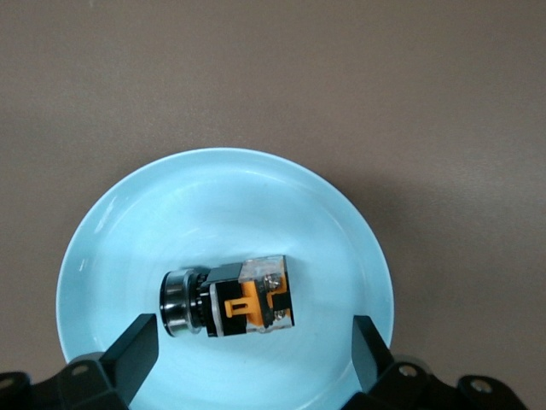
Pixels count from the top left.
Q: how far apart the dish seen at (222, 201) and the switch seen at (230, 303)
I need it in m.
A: 0.057 metres.
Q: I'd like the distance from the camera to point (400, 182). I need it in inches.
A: 7.6 inches.
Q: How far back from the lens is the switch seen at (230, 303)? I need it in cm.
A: 16.8 centimetres.
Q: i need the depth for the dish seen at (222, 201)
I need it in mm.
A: 188 millimetres.
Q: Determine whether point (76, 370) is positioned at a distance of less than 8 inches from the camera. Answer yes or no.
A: Yes.
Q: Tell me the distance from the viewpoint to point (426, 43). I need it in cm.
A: 18.3 centimetres.
